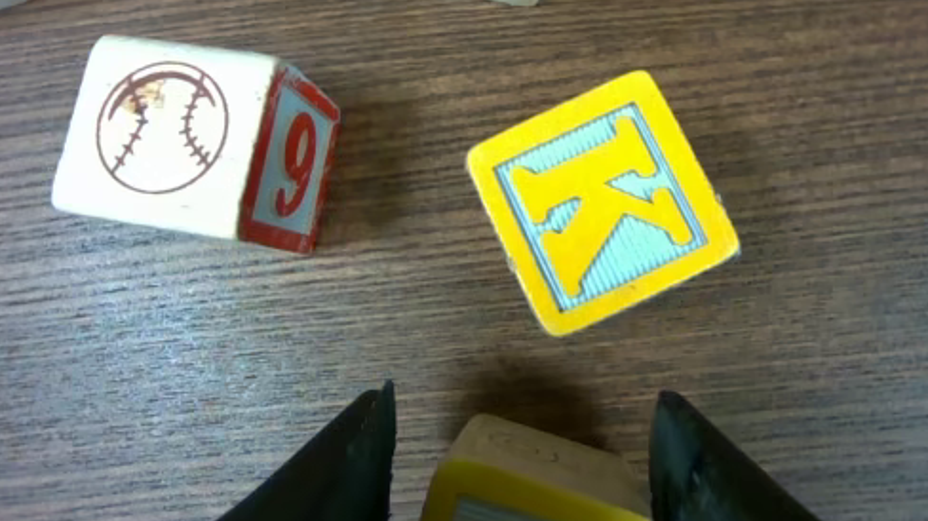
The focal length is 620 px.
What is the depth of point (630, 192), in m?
0.087
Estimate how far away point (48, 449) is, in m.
0.116
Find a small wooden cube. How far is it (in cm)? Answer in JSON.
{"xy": [525, 483], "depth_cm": 8.2}
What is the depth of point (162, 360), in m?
0.117
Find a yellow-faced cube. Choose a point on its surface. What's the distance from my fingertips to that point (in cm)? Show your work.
Where the fingertips would meet: pixel (521, 420), depth ≈ 9.5 cm
Yellow-faced cube: pixel (607, 213), depth ≈ 8.6 cm
Ahead = object depth - fingertip depth = 8.6 - 9.5 = -0.9 cm
Right of the fingertips ≈ 1.2 cm
Down from the fingertips ≈ -3.2 cm
Straight-line distance = sqrt(ahead^2 + right^2 + down^2) = sqrt((-0.9)^2 + 1.2^2 + (-3.2)^2) = 3.5 cm
